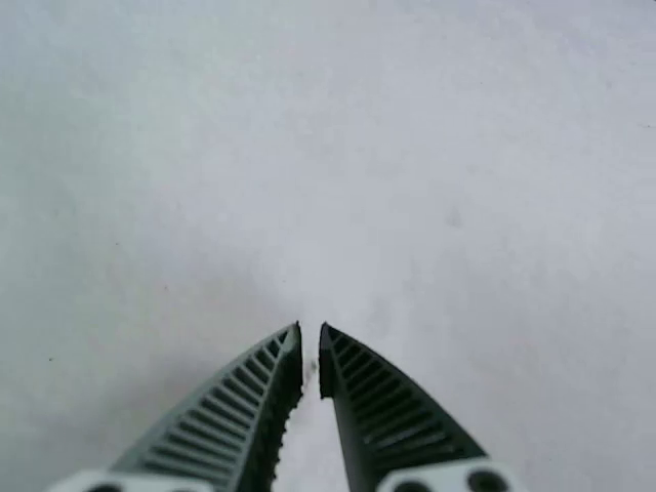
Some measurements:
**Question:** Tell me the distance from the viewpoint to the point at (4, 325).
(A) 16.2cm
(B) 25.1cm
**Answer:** A

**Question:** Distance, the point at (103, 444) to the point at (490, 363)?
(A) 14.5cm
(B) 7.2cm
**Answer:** A

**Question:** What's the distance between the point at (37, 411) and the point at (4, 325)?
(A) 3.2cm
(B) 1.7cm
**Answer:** A

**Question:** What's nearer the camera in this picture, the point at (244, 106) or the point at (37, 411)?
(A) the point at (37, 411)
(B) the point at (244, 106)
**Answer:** A

